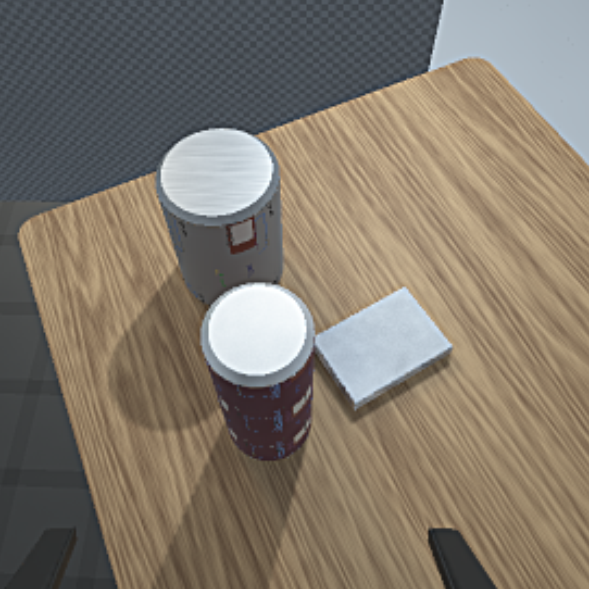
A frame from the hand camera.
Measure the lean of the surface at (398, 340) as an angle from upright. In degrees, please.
90°

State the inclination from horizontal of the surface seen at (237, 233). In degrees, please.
89°

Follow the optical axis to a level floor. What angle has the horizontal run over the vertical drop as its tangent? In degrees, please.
29°

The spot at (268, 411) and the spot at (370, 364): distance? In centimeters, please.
11.9 cm

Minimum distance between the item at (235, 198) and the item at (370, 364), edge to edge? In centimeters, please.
4.6 cm

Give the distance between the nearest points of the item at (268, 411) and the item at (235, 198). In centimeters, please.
5.4 cm

